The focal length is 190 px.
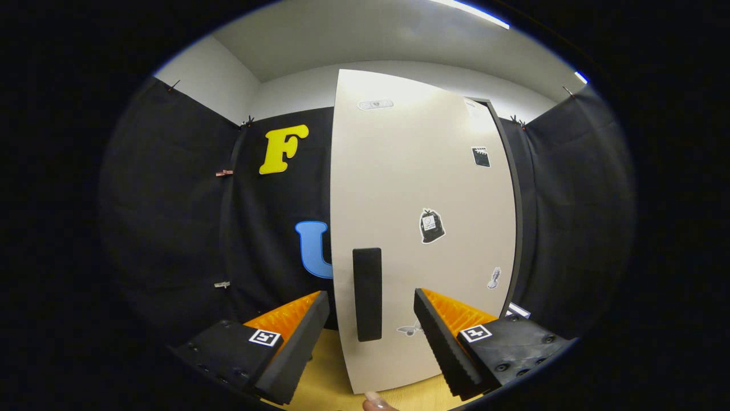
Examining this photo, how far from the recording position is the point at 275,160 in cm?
65.8

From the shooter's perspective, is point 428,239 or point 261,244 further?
point 261,244

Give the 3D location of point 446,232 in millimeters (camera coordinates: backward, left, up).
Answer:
(-230, -101, -29)

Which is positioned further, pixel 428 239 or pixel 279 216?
pixel 279 216

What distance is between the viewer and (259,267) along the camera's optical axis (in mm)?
596

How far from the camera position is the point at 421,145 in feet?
0.742

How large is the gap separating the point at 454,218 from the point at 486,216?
0.069 metres

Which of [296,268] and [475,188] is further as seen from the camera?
[296,268]

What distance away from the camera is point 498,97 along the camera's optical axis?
29.90 inches

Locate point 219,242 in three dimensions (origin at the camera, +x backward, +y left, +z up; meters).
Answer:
(-0.595, 0.636, -0.142)

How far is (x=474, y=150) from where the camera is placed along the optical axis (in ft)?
0.823

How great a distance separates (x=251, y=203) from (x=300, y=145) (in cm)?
32.9

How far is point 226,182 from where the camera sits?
2.088ft

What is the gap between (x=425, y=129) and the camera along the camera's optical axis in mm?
230

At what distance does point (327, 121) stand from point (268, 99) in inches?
20.84

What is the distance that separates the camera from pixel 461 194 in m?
0.238

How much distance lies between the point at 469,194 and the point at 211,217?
0.882 metres
